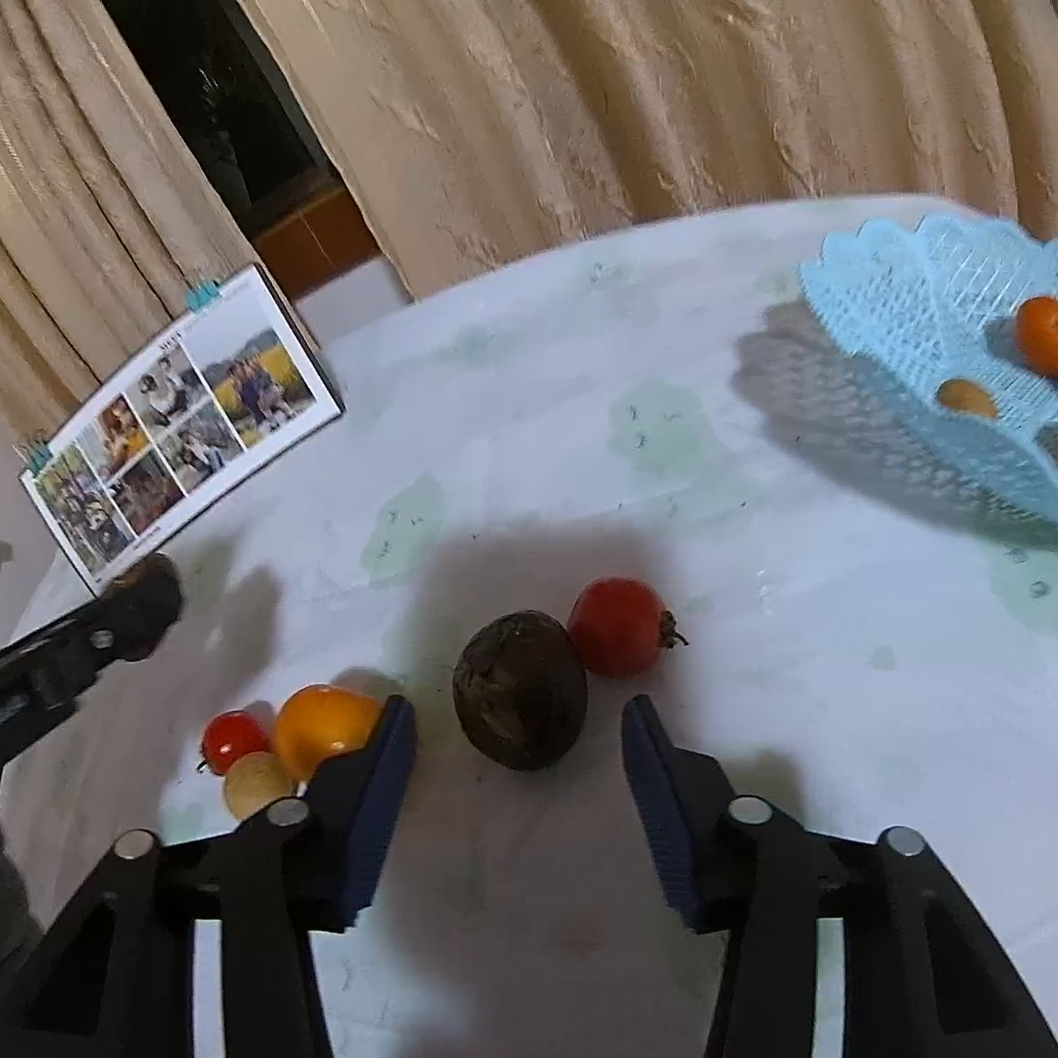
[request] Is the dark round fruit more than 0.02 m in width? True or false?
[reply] True
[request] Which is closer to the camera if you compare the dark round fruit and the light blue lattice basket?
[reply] The dark round fruit
